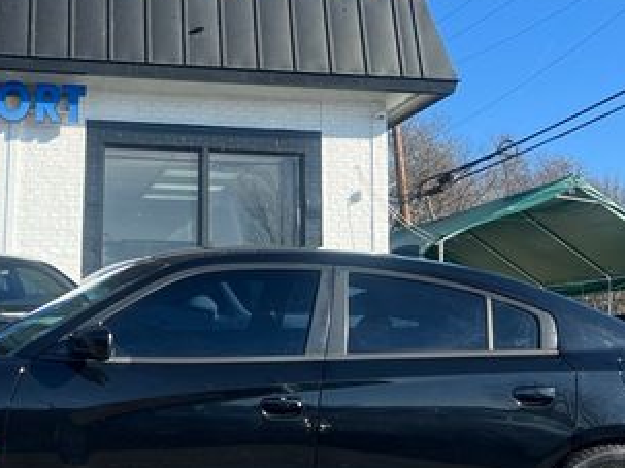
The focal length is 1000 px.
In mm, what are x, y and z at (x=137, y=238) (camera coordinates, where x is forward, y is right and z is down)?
(11664, -2065, 49)

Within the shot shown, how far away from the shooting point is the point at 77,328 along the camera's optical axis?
4.02 meters

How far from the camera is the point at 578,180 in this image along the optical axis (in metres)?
12.8

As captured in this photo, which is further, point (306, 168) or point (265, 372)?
point (306, 168)

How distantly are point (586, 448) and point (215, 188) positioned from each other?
8047 mm

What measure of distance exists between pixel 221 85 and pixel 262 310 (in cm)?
758

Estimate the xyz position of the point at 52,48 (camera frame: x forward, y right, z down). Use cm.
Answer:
(1071, -286, -205)

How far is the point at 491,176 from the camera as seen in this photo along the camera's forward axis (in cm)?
4770

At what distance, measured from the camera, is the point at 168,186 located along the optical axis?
11.8m

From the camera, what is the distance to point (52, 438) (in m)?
3.82

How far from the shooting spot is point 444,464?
162 inches

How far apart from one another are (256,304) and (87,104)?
774 cm

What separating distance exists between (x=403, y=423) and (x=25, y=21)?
8.21 meters

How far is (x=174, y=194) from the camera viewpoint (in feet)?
38.6

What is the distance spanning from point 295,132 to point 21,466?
8440mm

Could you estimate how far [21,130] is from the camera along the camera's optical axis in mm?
11128

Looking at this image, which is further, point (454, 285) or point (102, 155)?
point (102, 155)

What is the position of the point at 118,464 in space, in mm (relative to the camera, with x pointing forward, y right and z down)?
(3850, -747, 886)

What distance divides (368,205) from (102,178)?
317 centimetres

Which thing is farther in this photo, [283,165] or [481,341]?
[283,165]

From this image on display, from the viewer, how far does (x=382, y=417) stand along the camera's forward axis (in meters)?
4.08
